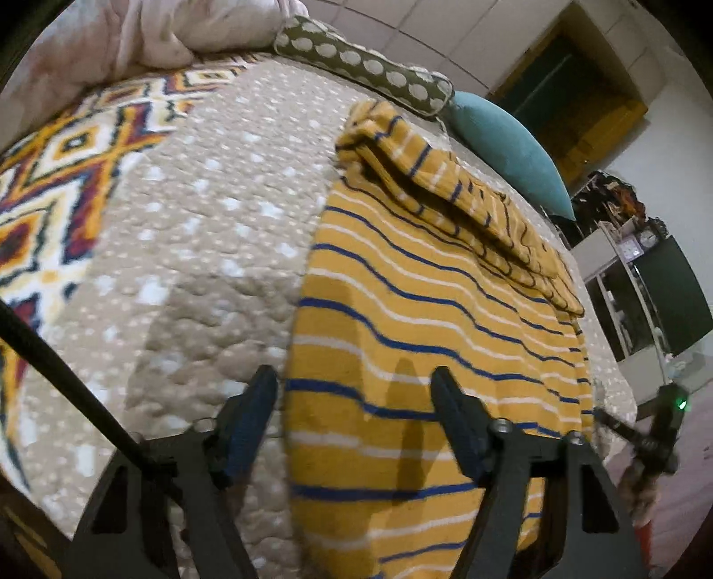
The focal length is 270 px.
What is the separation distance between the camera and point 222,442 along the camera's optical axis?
6.4 centimetres

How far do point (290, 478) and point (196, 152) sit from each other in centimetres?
22.6

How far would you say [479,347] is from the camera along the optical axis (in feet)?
0.624

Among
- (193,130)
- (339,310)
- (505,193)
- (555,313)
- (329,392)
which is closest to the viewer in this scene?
(329,392)

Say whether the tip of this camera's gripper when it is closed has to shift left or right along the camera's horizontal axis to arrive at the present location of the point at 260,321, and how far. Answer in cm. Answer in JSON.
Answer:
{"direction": "left", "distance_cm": 4.7}

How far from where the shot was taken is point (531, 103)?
79.88 inches

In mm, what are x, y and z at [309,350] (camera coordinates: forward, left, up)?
(122, 20, -23)

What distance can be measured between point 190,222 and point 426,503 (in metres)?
0.206

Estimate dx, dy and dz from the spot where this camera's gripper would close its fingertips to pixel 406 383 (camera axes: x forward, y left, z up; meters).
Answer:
(0.013, -0.028, -0.011)

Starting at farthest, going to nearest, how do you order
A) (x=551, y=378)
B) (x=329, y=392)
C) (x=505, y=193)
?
(x=505, y=193) → (x=551, y=378) → (x=329, y=392)

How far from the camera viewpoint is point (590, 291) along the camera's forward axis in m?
1.407

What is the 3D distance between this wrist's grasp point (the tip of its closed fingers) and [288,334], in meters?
0.037

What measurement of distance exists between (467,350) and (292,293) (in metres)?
0.123

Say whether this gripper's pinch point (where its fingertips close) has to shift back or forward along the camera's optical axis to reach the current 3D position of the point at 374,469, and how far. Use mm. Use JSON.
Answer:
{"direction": "back", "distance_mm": 21}

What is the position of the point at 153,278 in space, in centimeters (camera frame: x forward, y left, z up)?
(11.1, 10.0, 1.0)

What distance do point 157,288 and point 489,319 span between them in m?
0.237

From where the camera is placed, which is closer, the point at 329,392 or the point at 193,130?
the point at 329,392

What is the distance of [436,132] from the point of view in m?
0.497

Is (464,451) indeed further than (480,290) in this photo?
No

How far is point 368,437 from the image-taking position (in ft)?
0.391

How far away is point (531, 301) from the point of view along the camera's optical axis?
0.273 m

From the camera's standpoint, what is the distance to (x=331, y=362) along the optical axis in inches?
4.75

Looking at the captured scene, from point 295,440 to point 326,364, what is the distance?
36 mm

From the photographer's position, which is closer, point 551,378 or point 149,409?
point 149,409

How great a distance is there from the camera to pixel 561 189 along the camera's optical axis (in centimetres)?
52.0

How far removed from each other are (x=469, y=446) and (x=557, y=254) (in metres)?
0.466

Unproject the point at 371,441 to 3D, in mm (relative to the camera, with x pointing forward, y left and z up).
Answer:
(119, -8, -68)
